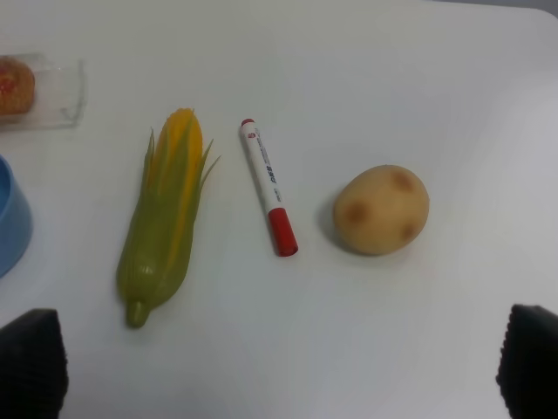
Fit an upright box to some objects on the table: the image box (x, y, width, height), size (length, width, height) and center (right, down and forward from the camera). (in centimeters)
- brown potato: [333, 165, 96, 90]; [6.5, 6.0, 5.5]; [7.8, 0.7, 40.7] cm

